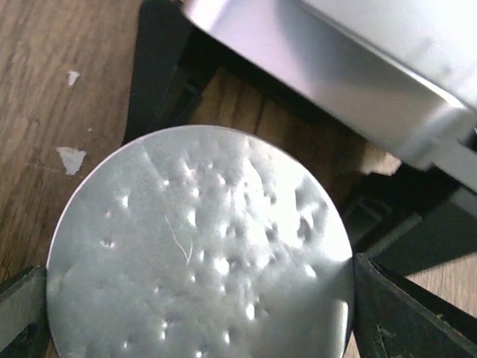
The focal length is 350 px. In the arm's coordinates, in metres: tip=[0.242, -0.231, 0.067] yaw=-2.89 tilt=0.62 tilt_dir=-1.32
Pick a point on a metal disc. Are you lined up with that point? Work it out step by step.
Metal disc: pixel (201, 251)
Going straight down, the gripper lands at: (200, 284)
Gap right in the picture ≈ 0.000 m
Gap up in the picture ≈ 0.009 m
Picture right, in the arm's axes = (cos(yaw), sin(yaw)) = (cos(-2.89), sin(-2.89)) = (-0.969, -0.249)
Picture up, in the arm's axes = (-sin(yaw), cos(yaw)) = (0.249, -0.969)
Move = gap right × picture right + gap up × picture up = 0.000 × (-0.969, -0.249) + 0.009 × (0.249, -0.969) = (0.002, -0.009) m
New position = tip + move = (0.242, -0.231) + (0.002, -0.009) = (0.244, -0.240) m
Distance to move = √(0.002² + (-0.009)²) = 0.009 m
Lined up (within 0.02 m)? 0.009 < 0.02, so yes
